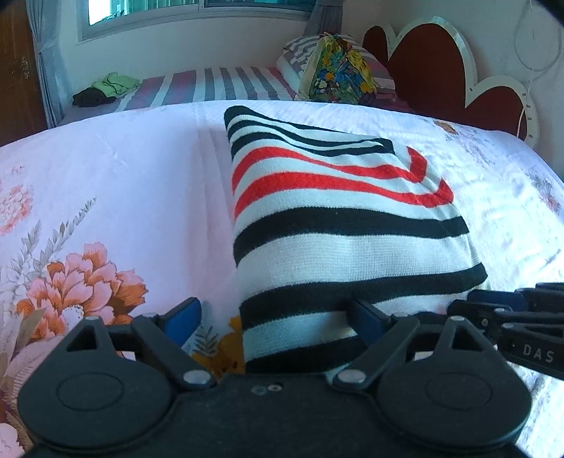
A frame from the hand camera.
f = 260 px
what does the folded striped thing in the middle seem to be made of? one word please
fabric

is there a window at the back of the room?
yes, there's a window on the back wall.

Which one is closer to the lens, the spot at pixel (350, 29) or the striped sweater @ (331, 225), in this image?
striped sweater @ (331, 225)

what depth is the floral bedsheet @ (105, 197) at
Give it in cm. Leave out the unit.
22.1

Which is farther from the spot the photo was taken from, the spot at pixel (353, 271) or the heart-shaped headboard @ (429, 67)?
heart-shaped headboard @ (429, 67)

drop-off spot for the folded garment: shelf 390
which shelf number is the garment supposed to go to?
shelf 390

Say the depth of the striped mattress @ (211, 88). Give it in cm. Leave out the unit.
115.3

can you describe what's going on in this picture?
a black gripper is reaching over a bed with a floral sheet, where a folded striped garment is lying. behind it there's a brown and white headboard, a striped surface with some cloths on it, and a window.

